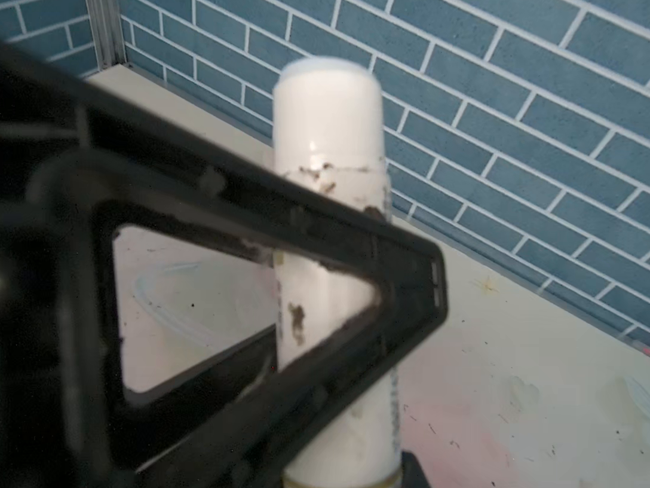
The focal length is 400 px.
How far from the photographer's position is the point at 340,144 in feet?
0.248

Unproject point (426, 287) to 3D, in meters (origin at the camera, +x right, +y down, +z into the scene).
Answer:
(0.020, 0.008, 0.077)

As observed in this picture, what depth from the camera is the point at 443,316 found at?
0.254 feet

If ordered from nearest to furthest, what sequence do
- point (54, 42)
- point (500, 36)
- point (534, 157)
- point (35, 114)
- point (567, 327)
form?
point (35, 114) < point (500, 36) < point (534, 157) < point (567, 327) < point (54, 42)

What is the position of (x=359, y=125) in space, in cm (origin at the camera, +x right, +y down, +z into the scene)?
(0.7, -2.1, 7.7)

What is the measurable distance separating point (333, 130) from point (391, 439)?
57mm

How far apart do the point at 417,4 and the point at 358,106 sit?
1.474ft

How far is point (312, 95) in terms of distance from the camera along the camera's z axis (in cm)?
7.7

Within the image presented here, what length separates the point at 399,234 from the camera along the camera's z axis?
7.3 centimetres

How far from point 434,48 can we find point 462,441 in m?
0.403

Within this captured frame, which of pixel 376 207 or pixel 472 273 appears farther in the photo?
pixel 472 273

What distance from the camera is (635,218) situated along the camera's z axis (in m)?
0.466

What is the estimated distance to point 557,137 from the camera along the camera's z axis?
1.504 ft

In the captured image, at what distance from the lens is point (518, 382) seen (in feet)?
1.484

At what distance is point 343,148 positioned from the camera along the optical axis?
0.076 m

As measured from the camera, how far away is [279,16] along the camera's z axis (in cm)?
53.9

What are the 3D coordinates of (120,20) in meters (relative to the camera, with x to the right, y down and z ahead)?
(-0.332, -0.342, 0.671)

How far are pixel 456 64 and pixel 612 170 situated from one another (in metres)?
0.210

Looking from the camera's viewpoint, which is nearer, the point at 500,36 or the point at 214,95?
the point at 500,36

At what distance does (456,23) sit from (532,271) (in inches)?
13.15

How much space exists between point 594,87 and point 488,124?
0.366 feet

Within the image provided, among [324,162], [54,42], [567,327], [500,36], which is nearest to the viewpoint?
[324,162]

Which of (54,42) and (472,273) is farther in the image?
(54,42)
